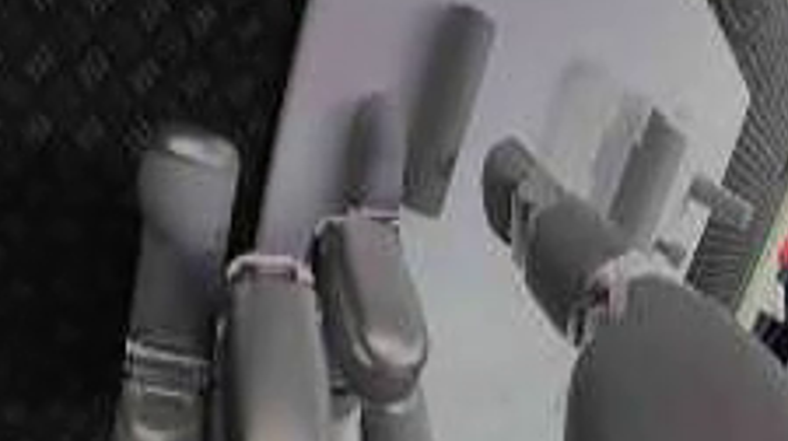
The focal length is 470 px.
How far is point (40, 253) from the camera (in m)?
0.085
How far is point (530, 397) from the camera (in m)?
0.259
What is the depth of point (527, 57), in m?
0.156
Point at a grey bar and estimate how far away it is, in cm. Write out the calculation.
Pixel: (457, 99)
Edge pixels: (409, 99), (470, 117)
Size in the image = sqrt((470 - 409)^2 + (117 - 99)^2) = 64 px
Real size: about 1.9 cm
Depth = focal length * real size / size in the image = 470 * 1.9 / 64 = 14.0 cm
